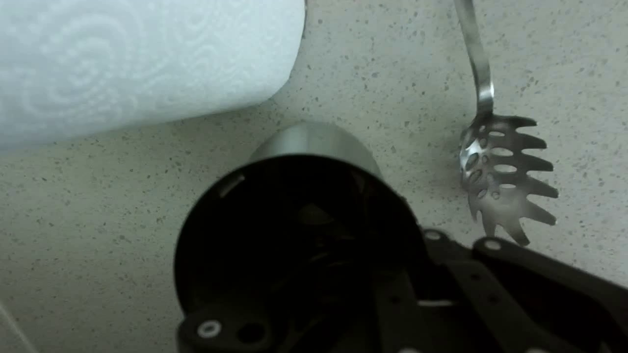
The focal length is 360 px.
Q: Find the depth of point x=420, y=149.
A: about 26.9 cm
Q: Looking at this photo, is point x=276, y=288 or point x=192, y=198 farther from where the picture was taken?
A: point x=192, y=198
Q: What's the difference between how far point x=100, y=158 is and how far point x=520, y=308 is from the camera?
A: about 21.1 cm
